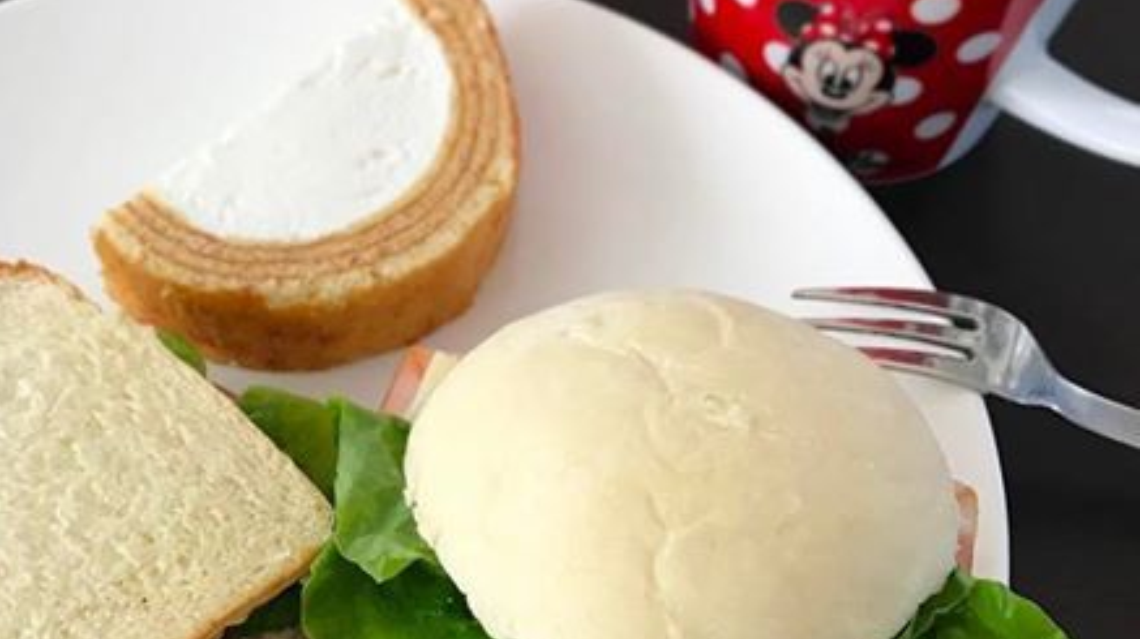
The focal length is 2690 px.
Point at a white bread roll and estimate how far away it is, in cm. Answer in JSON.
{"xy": [679, 494], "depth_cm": 42.6}
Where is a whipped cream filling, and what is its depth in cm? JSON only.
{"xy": [324, 142], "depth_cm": 53.0}
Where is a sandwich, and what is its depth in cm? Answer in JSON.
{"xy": [674, 582], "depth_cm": 42.1}
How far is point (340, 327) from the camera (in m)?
0.509
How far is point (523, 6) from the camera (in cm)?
56.6
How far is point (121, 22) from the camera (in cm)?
55.7
